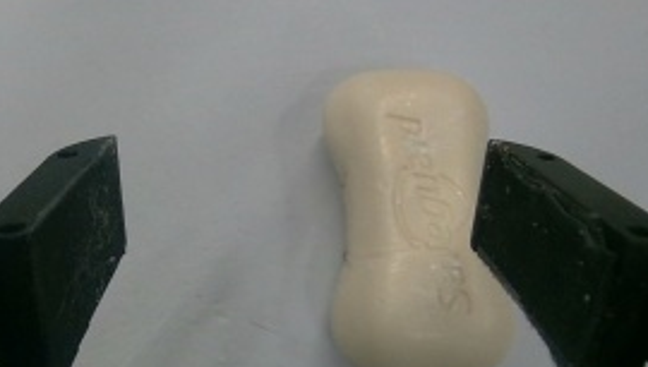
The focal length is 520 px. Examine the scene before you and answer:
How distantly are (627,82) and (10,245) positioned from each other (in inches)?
8.31

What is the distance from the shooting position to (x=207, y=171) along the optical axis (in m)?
0.175

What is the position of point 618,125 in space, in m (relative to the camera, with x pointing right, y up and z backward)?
(0.105, 0.021, -0.199)

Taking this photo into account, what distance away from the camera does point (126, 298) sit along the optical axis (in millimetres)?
161

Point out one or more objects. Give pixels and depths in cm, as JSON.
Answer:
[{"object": "soap bar", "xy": [409, 226], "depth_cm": 14.7}]

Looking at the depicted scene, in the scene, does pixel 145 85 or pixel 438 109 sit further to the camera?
pixel 145 85

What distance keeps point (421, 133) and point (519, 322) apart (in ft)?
0.239

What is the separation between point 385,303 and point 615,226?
0.072 metres

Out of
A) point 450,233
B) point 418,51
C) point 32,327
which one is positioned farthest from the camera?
point 418,51

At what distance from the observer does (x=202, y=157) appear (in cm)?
17.6

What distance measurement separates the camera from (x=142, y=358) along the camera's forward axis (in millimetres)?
157

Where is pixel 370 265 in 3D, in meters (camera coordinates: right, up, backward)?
(0.013, -0.023, -0.147)

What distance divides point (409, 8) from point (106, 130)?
120 mm

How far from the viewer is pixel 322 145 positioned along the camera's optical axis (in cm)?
18.2

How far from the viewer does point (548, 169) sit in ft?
0.317

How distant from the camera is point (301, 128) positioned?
0.183 metres

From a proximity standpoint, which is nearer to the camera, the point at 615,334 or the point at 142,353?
the point at 615,334

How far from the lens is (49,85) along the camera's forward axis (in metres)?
0.175
